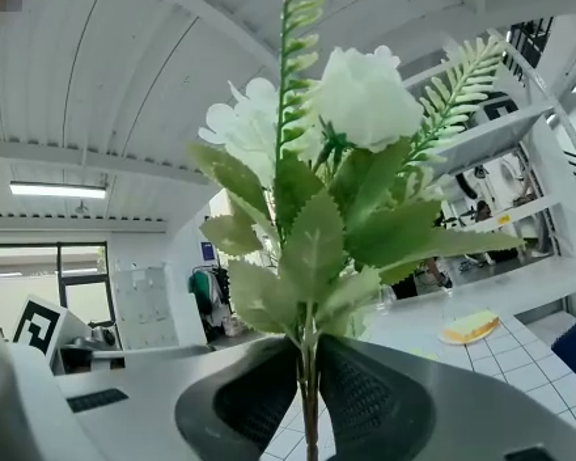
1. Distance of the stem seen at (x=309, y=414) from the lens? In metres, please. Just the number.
0.089
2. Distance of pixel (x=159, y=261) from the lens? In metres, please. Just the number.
3.432
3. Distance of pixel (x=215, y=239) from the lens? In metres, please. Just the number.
0.107
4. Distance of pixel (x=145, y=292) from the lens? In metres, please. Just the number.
2.888
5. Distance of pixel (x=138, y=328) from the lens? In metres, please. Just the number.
2.578
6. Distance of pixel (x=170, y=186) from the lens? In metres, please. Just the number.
2.898
